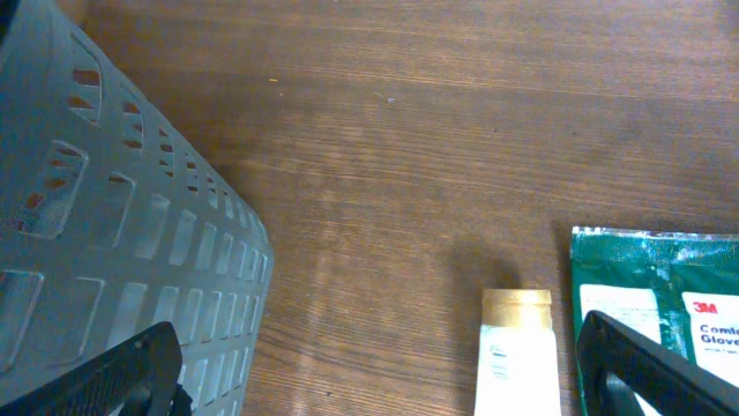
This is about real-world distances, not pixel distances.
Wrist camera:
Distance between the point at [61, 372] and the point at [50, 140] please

7.4 cm.

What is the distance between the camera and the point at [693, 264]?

27.8 cm.

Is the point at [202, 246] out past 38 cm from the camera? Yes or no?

No.

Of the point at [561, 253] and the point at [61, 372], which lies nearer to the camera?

The point at [61, 372].

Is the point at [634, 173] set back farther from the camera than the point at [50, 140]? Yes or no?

Yes.

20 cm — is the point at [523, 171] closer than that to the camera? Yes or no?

No.

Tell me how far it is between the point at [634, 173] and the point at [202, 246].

33.8 cm.

